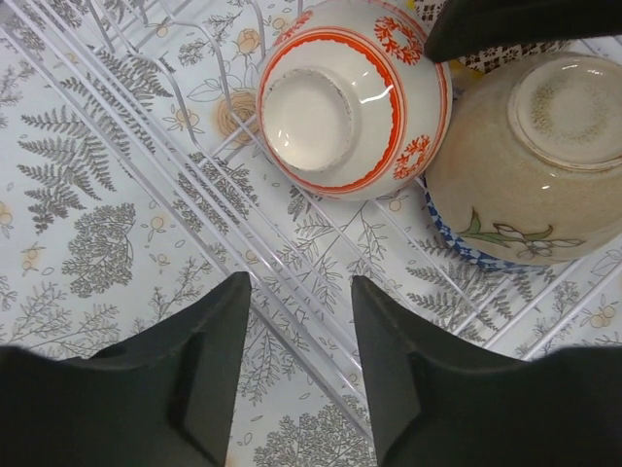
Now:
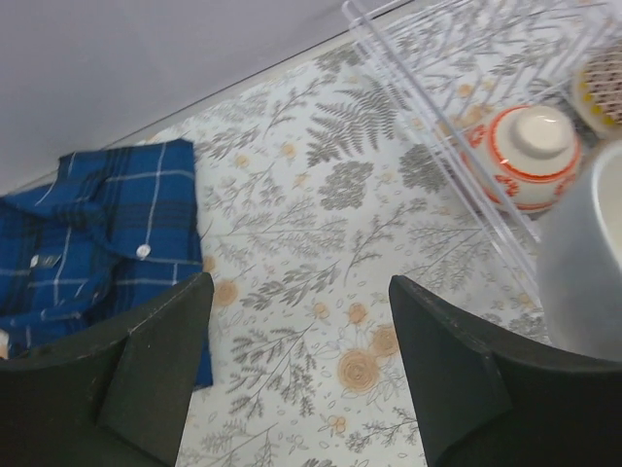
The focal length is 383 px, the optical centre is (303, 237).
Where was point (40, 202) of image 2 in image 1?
out of view
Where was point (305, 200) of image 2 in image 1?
[47, 290]
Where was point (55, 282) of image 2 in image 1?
out of view
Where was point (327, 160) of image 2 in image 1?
[63, 213]
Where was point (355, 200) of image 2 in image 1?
[121, 272]
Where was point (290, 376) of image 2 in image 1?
out of view
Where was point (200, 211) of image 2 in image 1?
out of view
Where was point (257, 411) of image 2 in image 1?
out of view
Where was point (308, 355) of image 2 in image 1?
out of view
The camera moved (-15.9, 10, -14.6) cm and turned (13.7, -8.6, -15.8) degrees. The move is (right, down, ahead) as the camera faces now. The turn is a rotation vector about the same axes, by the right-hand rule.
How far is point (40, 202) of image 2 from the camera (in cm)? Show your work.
Same point in image 1: out of view, so can't triangulate
Estimated depth ≈ 42.6 cm
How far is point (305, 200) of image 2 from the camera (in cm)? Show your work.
Same point in image 1: (47, 290)
Lens distortion: small
Without the rotation = (47, 290) rotated by (-13.7, 8.6, 15.8) degrees = (98, 315)
Shift in x = 98 - 305 = -207 px
Pixels from centre = 98 - 303 = -205 px
Depth = (focal length × move right - pixels from centre × move ahead) / shift = (383 × (-15.9) - (-205) × (-14.6)) / (-207) = (-6089.7 - 2993) / (-207) = -9082.7 / (-207) = 43.9 cm
